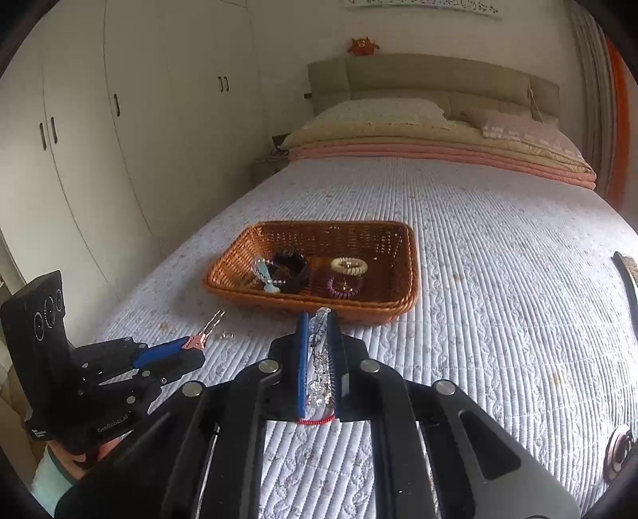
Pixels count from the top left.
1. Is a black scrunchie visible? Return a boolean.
True
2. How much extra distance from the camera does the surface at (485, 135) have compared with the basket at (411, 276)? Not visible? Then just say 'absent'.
531 mm.
